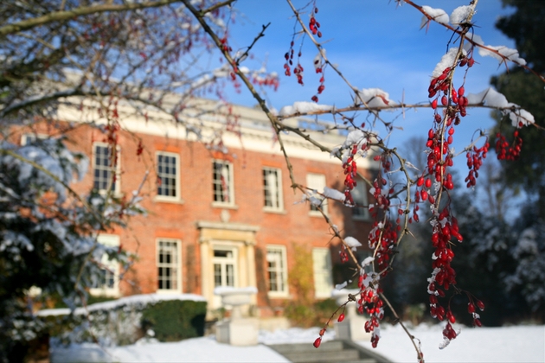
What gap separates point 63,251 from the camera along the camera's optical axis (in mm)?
7352

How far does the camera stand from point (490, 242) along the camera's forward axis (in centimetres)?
1925

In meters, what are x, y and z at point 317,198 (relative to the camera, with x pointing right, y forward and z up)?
(0.25, 2.85, -0.09)

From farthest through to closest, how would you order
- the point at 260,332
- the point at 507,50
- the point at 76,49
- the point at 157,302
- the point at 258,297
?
1. the point at 258,297
2. the point at 260,332
3. the point at 157,302
4. the point at 76,49
5. the point at 507,50

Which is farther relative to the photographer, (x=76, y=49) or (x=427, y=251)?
(x=427, y=251)

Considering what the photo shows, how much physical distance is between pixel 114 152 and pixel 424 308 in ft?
53.7

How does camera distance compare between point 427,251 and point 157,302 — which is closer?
point 157,302

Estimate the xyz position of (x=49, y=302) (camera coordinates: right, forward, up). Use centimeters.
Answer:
(-602, 1373, -326)

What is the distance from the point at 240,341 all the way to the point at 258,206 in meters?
9.14

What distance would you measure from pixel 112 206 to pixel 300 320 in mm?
12039

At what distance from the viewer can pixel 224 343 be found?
11000 mm

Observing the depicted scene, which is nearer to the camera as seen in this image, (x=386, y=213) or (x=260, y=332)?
(x=386, y=213)

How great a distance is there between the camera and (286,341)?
1188cm

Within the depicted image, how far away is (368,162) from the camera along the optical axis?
22.2m

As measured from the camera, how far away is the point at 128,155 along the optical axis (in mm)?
16828

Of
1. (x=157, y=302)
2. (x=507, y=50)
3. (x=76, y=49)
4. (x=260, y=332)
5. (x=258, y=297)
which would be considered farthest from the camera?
(x=258, y=297)

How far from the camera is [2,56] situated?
782cm

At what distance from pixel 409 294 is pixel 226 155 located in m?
16.4

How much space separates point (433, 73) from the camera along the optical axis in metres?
2.04

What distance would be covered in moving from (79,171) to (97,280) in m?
1.78

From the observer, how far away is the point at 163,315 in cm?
1248

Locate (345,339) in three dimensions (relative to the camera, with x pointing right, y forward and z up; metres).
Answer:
(1.68, 11.69, -3.63)

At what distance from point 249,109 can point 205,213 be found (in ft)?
29.8
